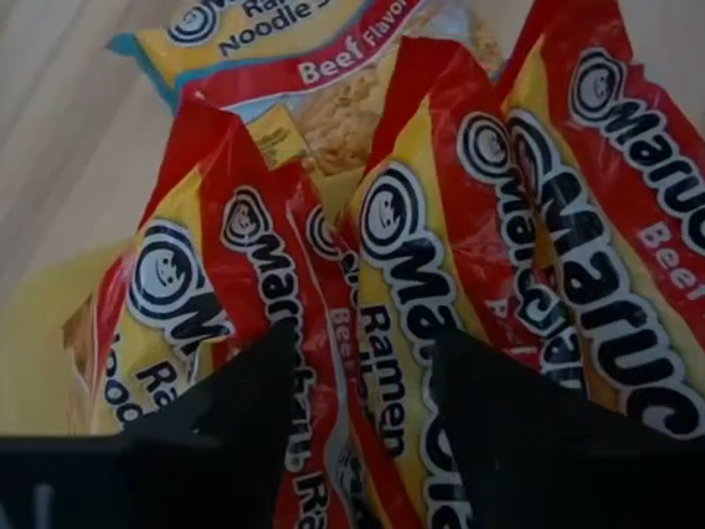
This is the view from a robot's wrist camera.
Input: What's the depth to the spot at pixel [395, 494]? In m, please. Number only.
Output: 0.117
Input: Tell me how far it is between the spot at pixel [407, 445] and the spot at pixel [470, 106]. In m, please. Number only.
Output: 0.080
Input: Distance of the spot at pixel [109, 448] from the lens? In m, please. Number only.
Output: 0.034
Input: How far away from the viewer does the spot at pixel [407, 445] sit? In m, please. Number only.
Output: 0.114
